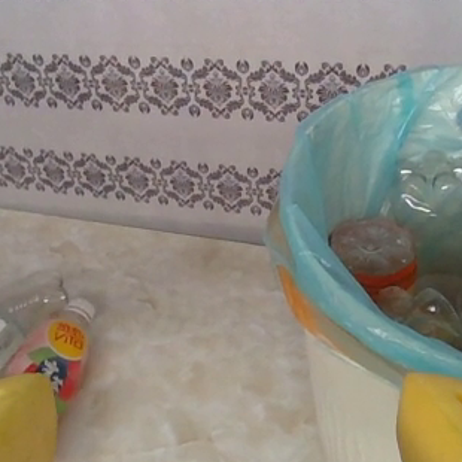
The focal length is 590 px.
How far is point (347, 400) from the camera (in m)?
0.310
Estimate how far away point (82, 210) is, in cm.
79.2
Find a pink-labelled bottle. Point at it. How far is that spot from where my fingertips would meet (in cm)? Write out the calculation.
Where the fingertips would meet: at (227, 402), depth ≈ 9.3 cm
Pink-labelled bottle: at (52, 352), depth ≈ 54.4 cm
Forward = object depth - fingertip depth = 54.4 - 9.3 = 45.1 cm
Right of the fingertips ≈ -16.0 cm
Down from the fingertips ≈ 12.5 cm
Straight-line distance = √(forward² + right² + down²) = √(45.1² + (-16.0)² + 12.5²) = 49.5 cm
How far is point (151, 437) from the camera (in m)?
0.534
